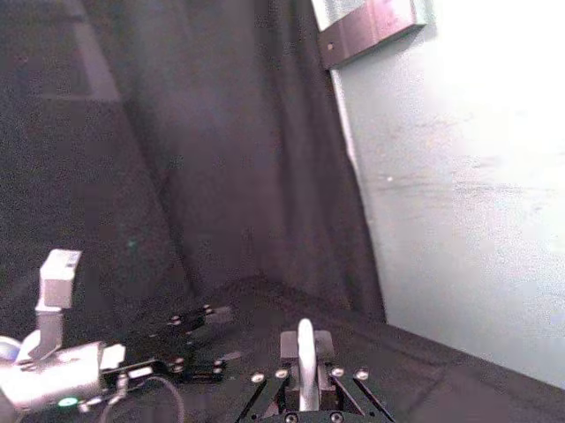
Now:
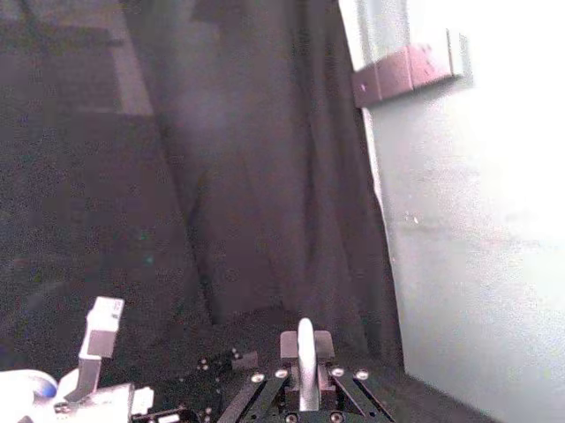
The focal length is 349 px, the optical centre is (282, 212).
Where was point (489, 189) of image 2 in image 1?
[458, 139]
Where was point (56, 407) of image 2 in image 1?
[20, 365]
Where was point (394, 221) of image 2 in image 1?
[368, 182]
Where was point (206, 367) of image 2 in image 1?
[177, 322]
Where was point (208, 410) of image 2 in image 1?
[179, 360]
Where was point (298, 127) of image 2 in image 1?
[267, 92]
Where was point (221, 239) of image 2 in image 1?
[196, 211]
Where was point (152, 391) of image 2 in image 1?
[123, 347]
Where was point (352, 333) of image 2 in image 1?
[336, 297]
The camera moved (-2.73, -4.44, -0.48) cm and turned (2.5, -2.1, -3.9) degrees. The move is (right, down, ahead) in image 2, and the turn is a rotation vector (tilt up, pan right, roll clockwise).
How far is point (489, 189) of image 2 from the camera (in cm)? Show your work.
In image 1: (458, 139)
Lens distortion: small
Corrected for the turn = (458, 139) rotated by (-2.5, 2.1, 3.9) degrees = (477, 166)
Disparity in y = 166 − 189 = -23 px
Pixels from centre = 166 − 212 = -46 px
Depth = (focal length × move down − pixels from centre × move ahead) ÷ disparity = (349 × (-4.44) − (-46) × (-0.48)) ÷ (-23) = (-1549.56 − 22.08) ÷ (-23) = -1571.64 ÷ (-23) = 68.3 cm
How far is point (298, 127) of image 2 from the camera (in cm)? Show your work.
In image 1: (267, 92)
Lens distortion: small
Corrected for the turn = (267, 92) rotated by (-2.5, 2.1, 3.9) degrees = (287, 109)
Disparity in y = 109 − 127 = -18 px
Pixels from centre = 109 − 212 = -103 px
Depth = (focal length × move down − pixels from centre × move ahead) ÷ disparity = (349 × (-4.44) − (-103) × (-0.48)) ÷ (-18) = (-1549.56 − 49.44) ÷ (-18) = -1599 ÷ (-18) = 88.8 cm
